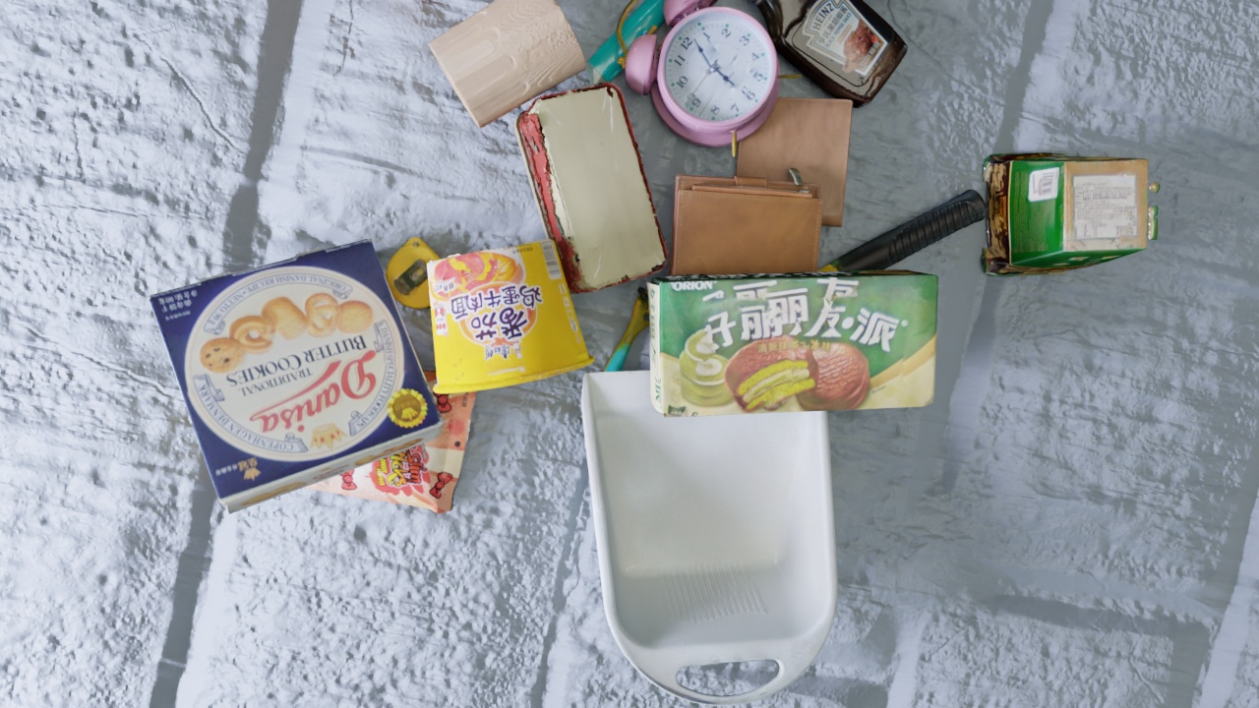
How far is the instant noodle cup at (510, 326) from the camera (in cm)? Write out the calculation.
Edge pixels: (435, 385), (593, 359)
Real size ~ 13.5 cm
Size in the image = sqrt((593 - 435)**2 + (385 - 359)**2) = 160 px
Focal length ~ 900 px
Distance from the camera = focal length * real size / size in the image = 900 * 13.5 / 160 = 75.9 cm
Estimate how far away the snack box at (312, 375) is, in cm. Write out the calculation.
Edge pixels: (186, 407), (406, 328)
Real size ~ 19.2 cm
Size in the image = sqrt((406 - 186)**2 + (407 - 328)**2) = 234 px
Distance from the camera = focal length * real size / size in the image = 900 * 19.2 / 234 = 73.8 cm
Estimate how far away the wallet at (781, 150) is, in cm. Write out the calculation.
Edge pixels: (824, 98), (824, 226)
Real size ~ 11.6 cm
Size in the image = 226 - 98 = 128 px
Distance from the camera = focal length * real size / size in the image = 900 * 11.6 / 128 = 81.6 cm
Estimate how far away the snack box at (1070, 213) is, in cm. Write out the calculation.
Edge pixels: (986, 212), (1158, 212)
Real size ~ 15.5 cm
Size in the image = 1158 - 986 = 172 px
Distance from the camera = focal length * real size / size in the image = 900 * 15.5 / 172 = 81.1 cm
